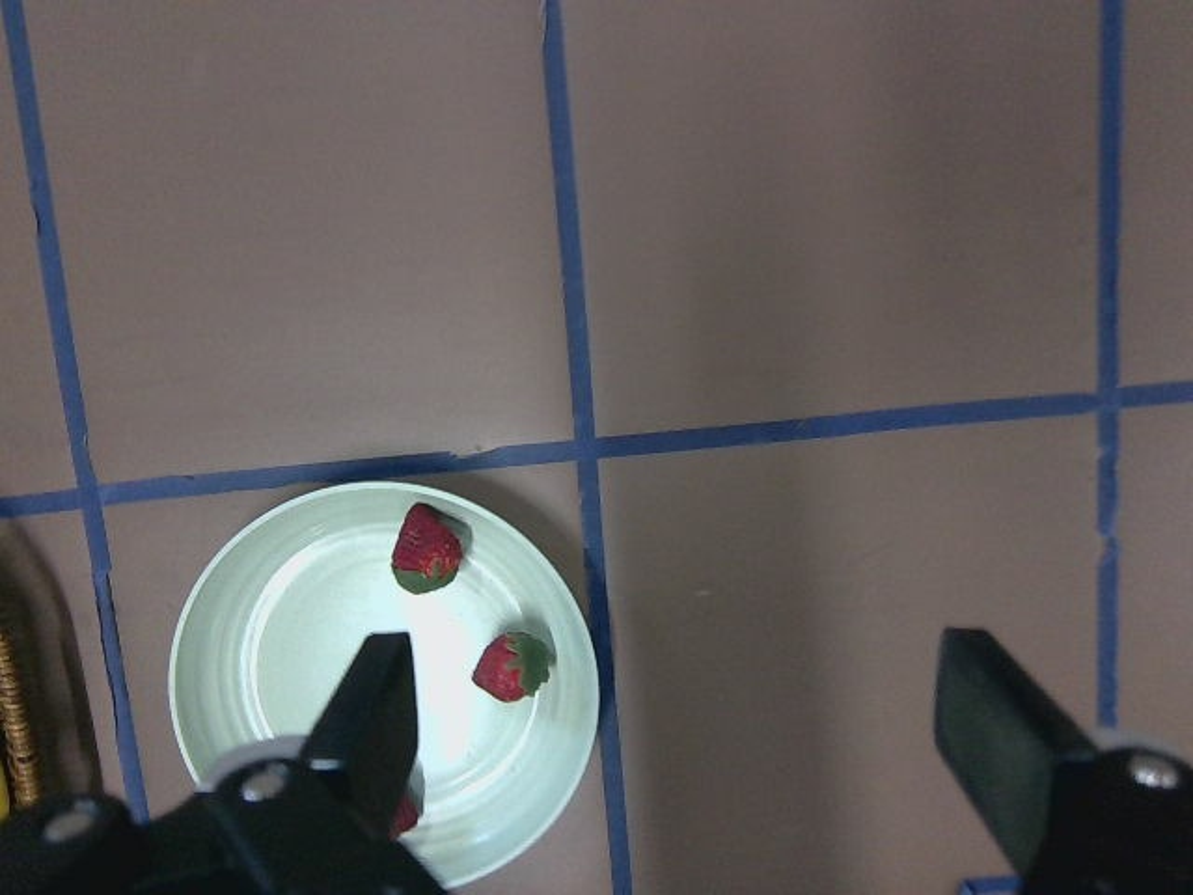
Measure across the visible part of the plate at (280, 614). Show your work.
Actual size ≈ 19.1 cm
Edges: (196, 583), (589, 750)
Apparent size = √((589 − 196)² + (750 − 583)²) = 427 px
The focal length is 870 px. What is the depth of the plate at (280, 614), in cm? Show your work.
Depth = focal length × actual size ÷ apparent size = 870 × 19.1 ÷ 427 = 38.9 cm
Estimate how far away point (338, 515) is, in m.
0.392
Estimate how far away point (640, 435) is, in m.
0.400
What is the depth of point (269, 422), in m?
0.402
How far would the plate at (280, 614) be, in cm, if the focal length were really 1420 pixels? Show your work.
Depth = focal length × actual size ÷ apparent size = 1420 × 19.1 ÷ 427 = 63.5 cm
